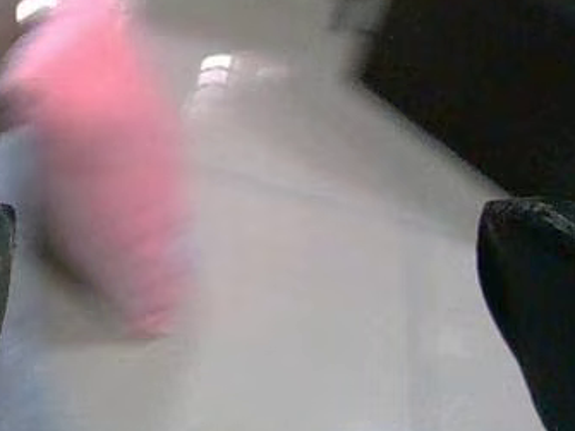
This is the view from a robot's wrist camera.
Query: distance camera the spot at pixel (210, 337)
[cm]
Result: about 81.1 centimeters
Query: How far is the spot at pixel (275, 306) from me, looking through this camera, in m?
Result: about 0.854 meters
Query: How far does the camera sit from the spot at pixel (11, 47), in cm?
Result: about 56.5 centimeters
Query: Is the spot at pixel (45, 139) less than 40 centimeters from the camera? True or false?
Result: false
